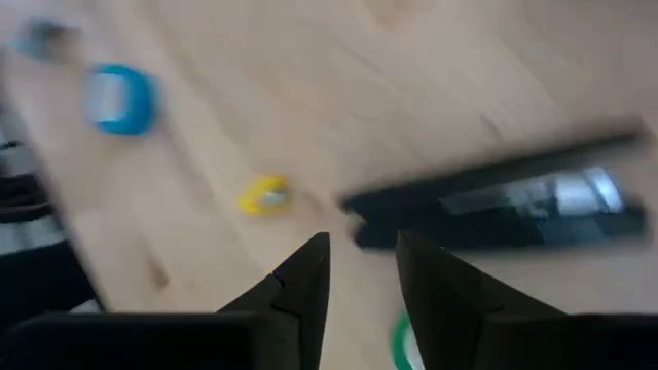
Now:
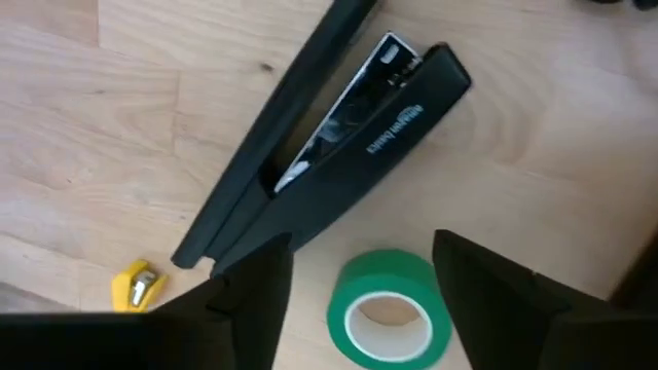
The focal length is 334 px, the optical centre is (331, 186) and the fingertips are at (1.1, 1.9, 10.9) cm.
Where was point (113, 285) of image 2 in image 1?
[253, 182]
